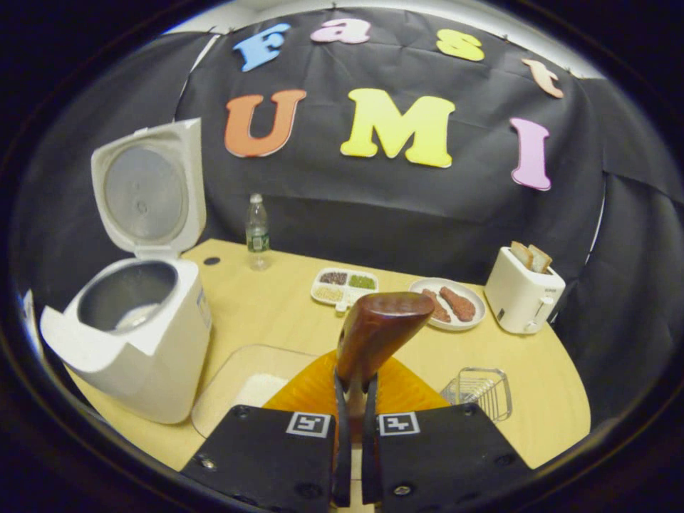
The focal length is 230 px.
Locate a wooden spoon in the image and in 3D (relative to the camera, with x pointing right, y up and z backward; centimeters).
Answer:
(377,332), at (1.3, -3.1, -7.8)

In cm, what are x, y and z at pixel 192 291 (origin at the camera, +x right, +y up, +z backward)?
(-21.2, -5.5, -27.1)

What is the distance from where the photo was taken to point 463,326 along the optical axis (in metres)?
0.41

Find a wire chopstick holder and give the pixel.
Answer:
(479, 392)

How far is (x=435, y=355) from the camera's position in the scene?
362 millimetres

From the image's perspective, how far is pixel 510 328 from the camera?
39.0 cm

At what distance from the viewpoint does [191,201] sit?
0.28 meters

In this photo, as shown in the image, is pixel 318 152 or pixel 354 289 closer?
pixel 354 289

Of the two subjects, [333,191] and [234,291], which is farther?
[333,191]

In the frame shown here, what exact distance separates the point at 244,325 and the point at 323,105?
0.77 meters

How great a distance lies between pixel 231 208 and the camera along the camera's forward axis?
2.552ft

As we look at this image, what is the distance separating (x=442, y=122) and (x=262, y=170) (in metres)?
0.63

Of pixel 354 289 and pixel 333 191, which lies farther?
pixel 333 191

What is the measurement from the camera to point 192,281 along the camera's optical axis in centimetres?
27.6

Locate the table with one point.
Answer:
[265, 306]

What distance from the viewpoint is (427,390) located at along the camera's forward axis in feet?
0.28

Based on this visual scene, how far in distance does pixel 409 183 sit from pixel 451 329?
496 mm

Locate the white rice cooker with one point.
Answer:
(132, 335)

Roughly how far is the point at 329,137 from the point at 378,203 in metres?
0.30

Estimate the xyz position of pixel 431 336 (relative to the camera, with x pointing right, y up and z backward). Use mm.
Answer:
(179, -183, -411)

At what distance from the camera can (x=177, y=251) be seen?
1.063 ft
